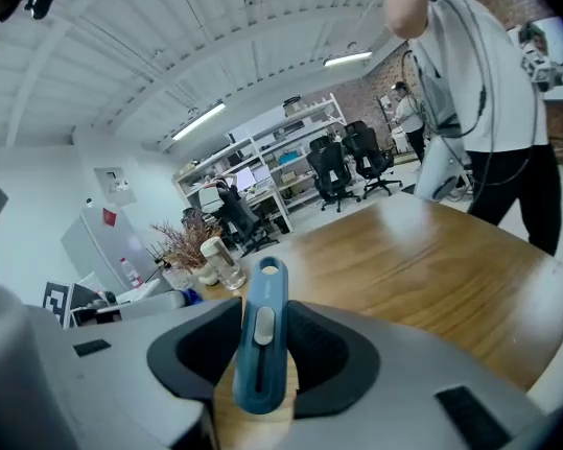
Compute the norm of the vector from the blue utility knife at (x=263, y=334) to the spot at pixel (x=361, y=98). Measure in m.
5.03 meters.
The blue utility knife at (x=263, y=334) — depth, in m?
0.09 meters.
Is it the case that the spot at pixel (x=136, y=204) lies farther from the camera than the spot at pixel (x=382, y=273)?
Yes.
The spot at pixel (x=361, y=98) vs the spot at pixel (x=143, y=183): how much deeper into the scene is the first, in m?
1.20 meters.
